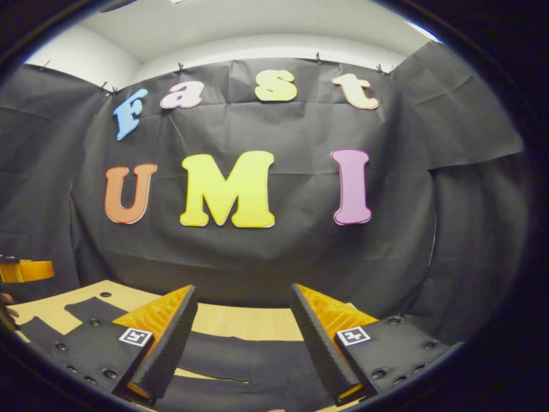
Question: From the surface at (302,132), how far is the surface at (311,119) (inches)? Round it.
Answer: The distance is about 4 in.

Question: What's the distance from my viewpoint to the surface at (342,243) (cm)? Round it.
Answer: Maybe 72 cm.

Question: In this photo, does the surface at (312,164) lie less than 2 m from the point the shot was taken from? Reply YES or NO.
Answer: YES.

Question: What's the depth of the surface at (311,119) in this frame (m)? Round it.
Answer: Approximately 0.82 m.

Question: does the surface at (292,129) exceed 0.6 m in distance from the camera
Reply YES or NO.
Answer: YES.

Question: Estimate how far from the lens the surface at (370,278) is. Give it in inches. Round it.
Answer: It's 28 in away.

